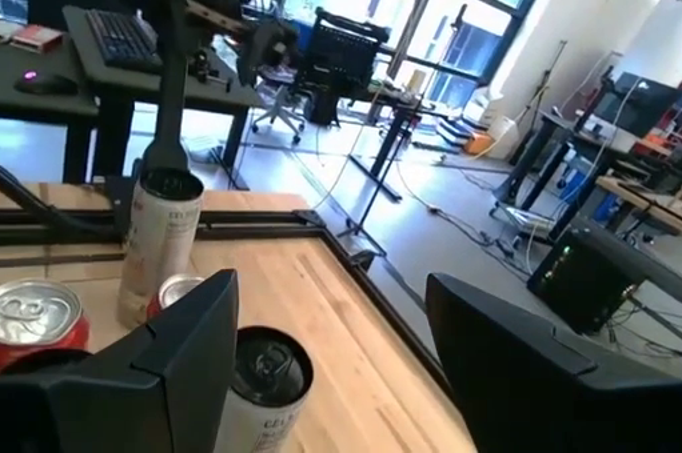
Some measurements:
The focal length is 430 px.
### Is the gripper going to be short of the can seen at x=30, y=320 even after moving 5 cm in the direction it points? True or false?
True

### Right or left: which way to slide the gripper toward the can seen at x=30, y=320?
left

